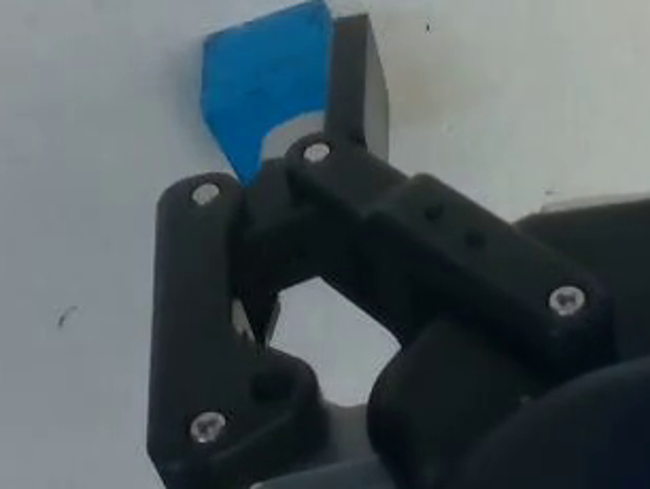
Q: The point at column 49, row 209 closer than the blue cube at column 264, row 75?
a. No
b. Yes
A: a
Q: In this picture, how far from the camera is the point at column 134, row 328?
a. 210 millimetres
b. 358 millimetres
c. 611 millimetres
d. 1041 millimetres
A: c
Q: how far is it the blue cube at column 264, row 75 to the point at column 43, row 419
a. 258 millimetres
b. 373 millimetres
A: a
